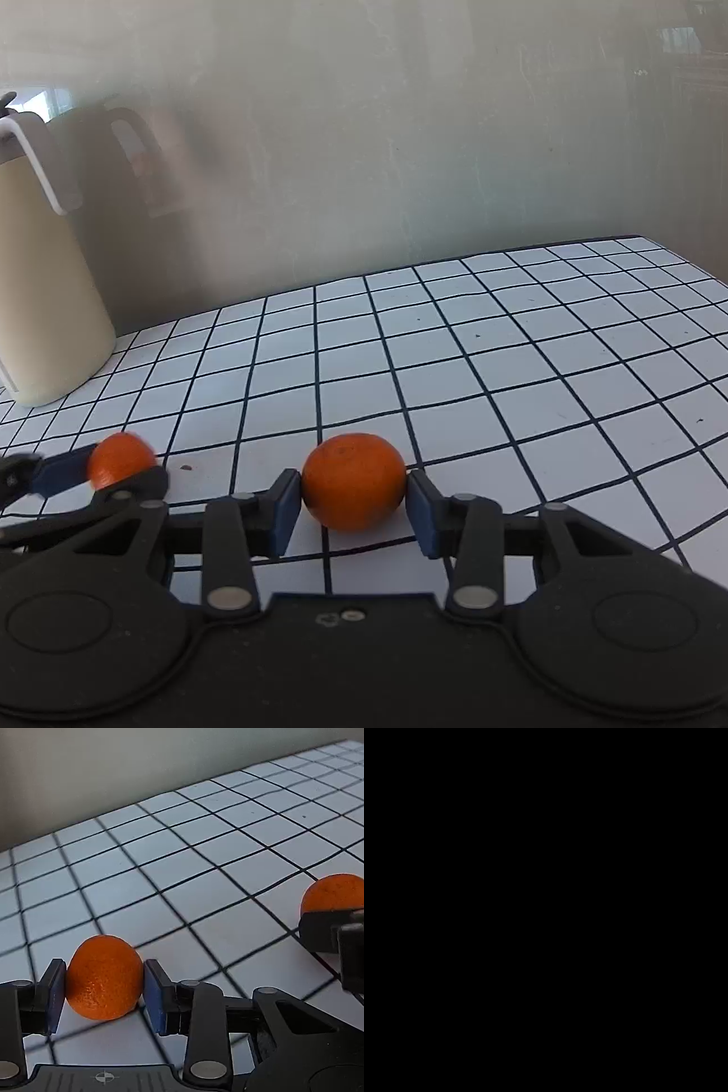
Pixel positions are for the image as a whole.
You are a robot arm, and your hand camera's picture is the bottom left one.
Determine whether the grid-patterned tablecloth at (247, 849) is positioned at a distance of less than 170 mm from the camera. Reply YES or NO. NO
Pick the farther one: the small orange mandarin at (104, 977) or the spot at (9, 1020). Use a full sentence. In terms of distance to the camera, between the small orange mandarin at (104, 977) and the spot at (9, 1020) the larger belongs to the small orange mandarin at (104, 977).
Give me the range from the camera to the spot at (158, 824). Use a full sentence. The spot at (158, 824) lies at roughly 32.3 cm from the camera.
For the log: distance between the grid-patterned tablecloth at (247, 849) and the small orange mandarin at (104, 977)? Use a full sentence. The distance from the grid-patterned tablecloth at (247, 849) to the small orange mandarin at (104, 977) is 17.6 cm.
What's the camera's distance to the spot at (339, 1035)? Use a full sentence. The spot at (339, 1035) is at a depth of 7.6 cm.
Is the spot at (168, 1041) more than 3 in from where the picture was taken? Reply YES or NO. YES
